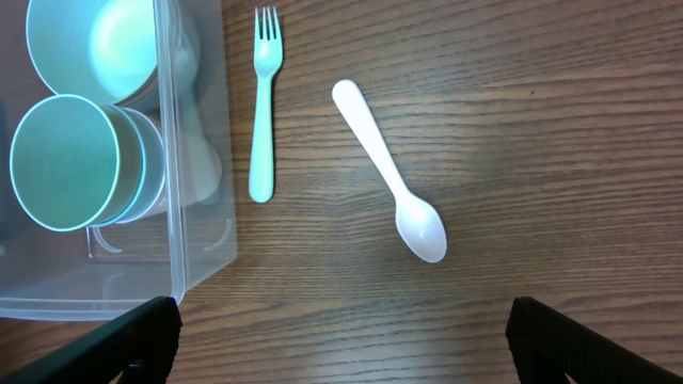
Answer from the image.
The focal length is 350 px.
hey which is further back, the point at (587, 79) or the point at (358, 360) Answer: The point at (358, 360)
At what distance from the camera does the point at (507, 101) appear? Answer: Roughly 260 mm
How far is the point at (368, 86) from me, looking through this camera? Answer: Roughly 280 mm
Assess if the point at (34, 177) is at a larger distance from the camera than the point at (48, 358). Answer: Yes
Along the viewing direction, how far away is the point at (558, 45)? Answer: Roughly 252 mm
distance the point at (558, 45) and the point at (507, 101) Answer: Roughly 53 mm
